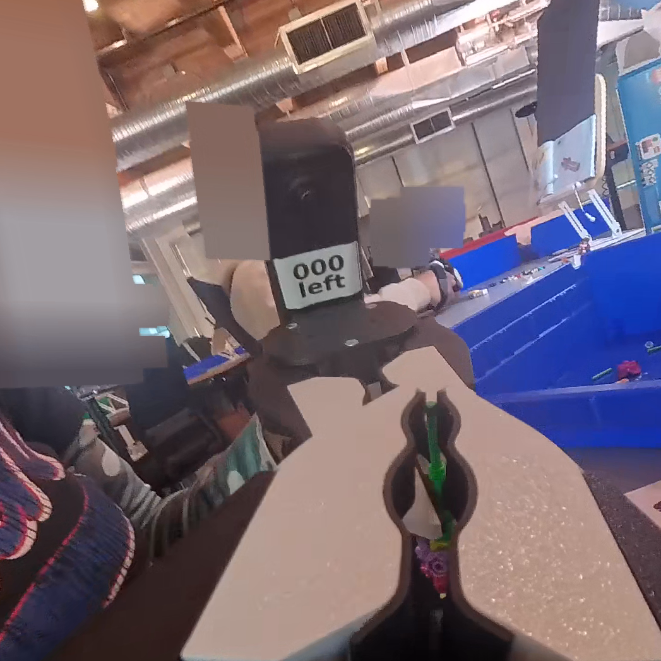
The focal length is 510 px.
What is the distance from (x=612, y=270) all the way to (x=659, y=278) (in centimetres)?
5.1

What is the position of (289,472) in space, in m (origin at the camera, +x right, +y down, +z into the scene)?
(-0.007, 0.027, 0.095)

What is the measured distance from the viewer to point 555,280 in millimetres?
527

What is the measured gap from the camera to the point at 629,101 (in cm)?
76.1

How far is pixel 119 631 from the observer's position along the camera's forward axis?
6.8 centimetres

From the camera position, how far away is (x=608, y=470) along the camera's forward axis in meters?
0.288

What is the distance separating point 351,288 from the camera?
268mm

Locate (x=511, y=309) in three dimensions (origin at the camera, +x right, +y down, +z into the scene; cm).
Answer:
(17.8, -1.9, 48.2)

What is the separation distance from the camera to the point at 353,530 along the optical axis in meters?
0.079

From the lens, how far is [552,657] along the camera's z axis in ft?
0.177

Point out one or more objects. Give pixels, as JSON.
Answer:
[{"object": "green stem", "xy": [437, 452]}]

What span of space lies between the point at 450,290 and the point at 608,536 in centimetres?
119.4

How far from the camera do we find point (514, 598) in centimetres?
6.3

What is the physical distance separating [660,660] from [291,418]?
0.147 metres
